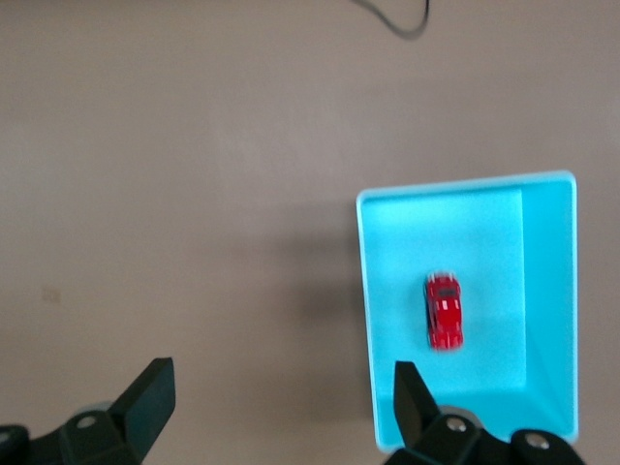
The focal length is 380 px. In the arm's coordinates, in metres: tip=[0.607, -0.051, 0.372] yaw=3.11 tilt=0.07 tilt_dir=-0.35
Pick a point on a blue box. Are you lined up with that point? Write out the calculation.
Blue box: at (498, 232)
Going straight down, the gripper lands at: (320, 251)
Offset right in the image ≈ 0.245 m
Offset up in the image ≈ 0.026 m
Image right, in the arm's axes = (cos(yaw), sin(yaw)) = (cos(3.11), sin(3.11)) = (-1.000, 0.032)
Image up, in the arm's axes = (-sin(yaw), cos(yaw)) = (-0.032, -1.000)
Move = offset right * image right + offset up * image up = 0.245 * (-1.000, 0.032) + 0.026 * (-0.032, -1.000) = (-0.246, -0.018) m
New position = tip + move = (0.607, -0.051) + (-0.246, -0.018) = (0.361, -0.069) m
Distance to move = sqrt((-0.246)^2 + (-0.018)^2) = 0.247 m
Lined up (within 0.02 m)? 0.247 >= 0.02, so no
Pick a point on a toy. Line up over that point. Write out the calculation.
Toy: at (442, 290)
Going straight down, the gripper lands at: (320, 251)
Offset right in the image ≈ 0.162 m
Offset up in the image ≈ -0.048 m
Image right, in the arm's axes = (cos(yaw), sin(yaw)) = (cos(3.11), sin(3.11)) = (-1.000, 0.032)
Image up, in the arm's axes = (-sin(yaw), cos(yaw)) = (-0.032, -1.000)
Move = offset right * image right + offset up * image up = 0.162 * (-1.000, 0.032) + (-0.048) * (-0.032, -1.000) = (-0.160, 0.053) m
New position = tip + move = (0.607, -0.051) + (-0.160, 0.053) = (0.447, 0.002) m
Distance to move = sqrt((-0.160)^2 + 0.053^2) = 0.169 m
Lined up before moving (within 0.02 m)? 0.169 >= 0.02, so no
